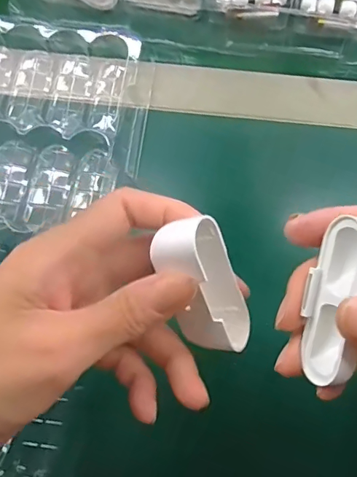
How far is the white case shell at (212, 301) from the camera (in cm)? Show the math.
Edges: (179, 219), (226, 351)
Actual span ≈ 6.1 cm
Span in pixels = √((226 - 179)² + (351 - 219)²) = 140 px
Focal length ≈ 440 px
Distance from the camera = focal length × actual span / span in pixels = 440 × 6.1 / 140 = 19.2 cm
